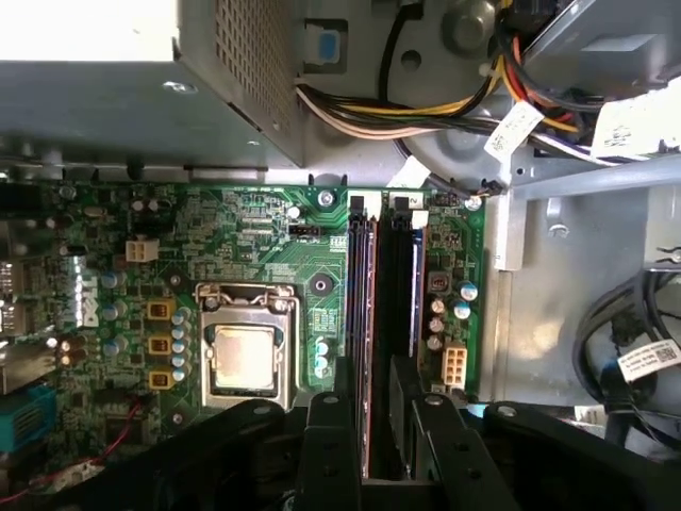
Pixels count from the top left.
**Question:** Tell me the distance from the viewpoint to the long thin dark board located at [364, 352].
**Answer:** Around 19.9 centimetres

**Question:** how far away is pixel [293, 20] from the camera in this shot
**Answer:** Around 18.6 centimetres

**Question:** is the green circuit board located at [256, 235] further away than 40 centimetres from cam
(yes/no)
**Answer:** No

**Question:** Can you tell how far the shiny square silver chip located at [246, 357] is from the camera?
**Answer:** Around 21.4 centimetres

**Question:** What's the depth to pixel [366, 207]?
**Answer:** Around 19.2 centimetres

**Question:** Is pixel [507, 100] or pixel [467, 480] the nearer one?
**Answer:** Pixel [467, 480]

